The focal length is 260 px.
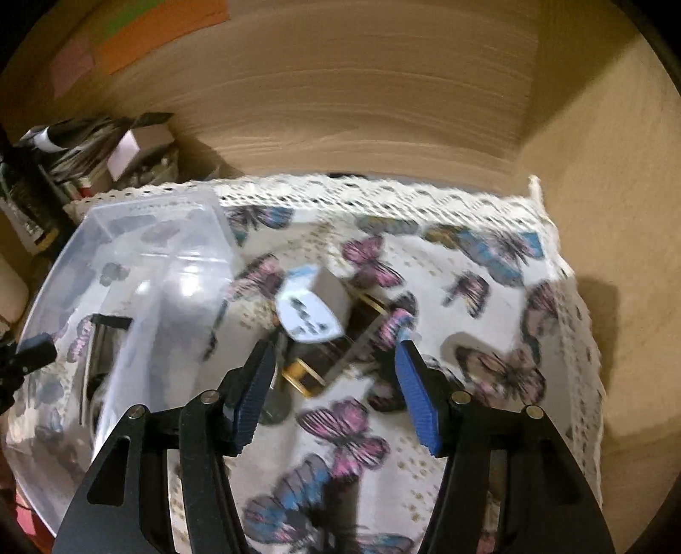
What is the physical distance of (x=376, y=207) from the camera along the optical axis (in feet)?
0.740

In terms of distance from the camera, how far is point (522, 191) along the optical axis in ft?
0.705

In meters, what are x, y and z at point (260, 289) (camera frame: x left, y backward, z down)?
(0.055, -0.191, 0.005)

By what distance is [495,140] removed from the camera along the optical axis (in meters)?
0.219

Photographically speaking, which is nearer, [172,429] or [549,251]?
[172,429]

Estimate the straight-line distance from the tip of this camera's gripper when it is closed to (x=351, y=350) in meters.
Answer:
0.031

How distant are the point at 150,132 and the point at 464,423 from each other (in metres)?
0.383

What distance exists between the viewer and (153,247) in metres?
0.221

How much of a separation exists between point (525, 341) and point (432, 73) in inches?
9.94

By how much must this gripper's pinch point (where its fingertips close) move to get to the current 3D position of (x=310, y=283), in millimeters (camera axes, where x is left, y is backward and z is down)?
(14, -12, -36)

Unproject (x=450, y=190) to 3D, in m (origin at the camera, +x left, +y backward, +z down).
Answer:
(-0.106, -0.213, -0.084)

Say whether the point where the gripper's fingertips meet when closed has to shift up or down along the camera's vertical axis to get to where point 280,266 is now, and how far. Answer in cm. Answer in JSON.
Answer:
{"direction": "up", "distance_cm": 5.0}

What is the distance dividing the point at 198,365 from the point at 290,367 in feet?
0.223

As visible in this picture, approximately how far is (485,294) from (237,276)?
19.3cm

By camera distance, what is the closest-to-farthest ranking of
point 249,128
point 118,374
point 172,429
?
point 172,429 → point 118,374 → point 249,128

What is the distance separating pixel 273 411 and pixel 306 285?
0.078 metres

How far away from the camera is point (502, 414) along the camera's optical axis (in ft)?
0.216

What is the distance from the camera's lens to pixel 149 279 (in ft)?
0.661

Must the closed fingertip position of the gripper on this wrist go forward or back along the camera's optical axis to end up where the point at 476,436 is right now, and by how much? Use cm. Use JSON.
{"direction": "back", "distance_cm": 7.2}

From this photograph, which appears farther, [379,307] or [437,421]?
[379,307]

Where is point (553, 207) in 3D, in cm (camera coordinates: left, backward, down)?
(-19.1, -16.4, -6.6)

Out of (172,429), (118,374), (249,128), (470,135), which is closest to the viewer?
(172,429)

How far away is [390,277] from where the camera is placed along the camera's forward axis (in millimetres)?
192

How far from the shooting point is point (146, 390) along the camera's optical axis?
140 millimetres

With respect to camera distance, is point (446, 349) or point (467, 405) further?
point (446, 349)

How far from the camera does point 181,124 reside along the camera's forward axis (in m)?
0.253
